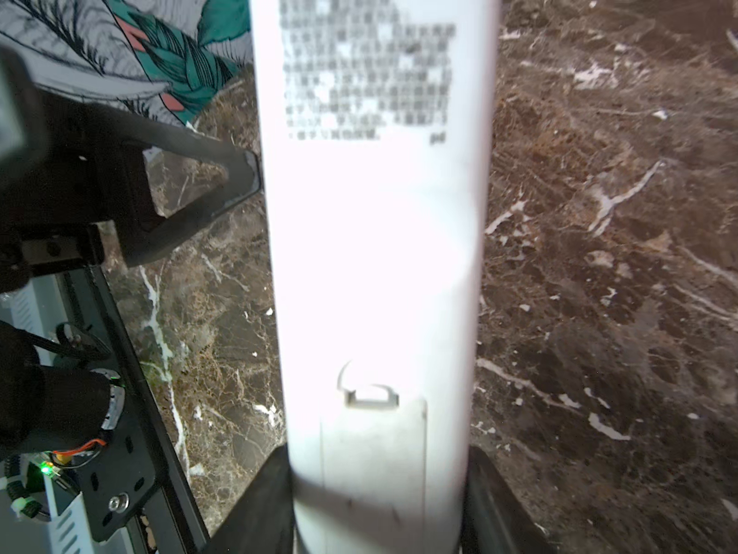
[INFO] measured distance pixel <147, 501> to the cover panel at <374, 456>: 12 inches.
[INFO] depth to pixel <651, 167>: 9 inches.
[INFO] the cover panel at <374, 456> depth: 3 inches.
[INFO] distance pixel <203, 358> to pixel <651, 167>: 16 inches.
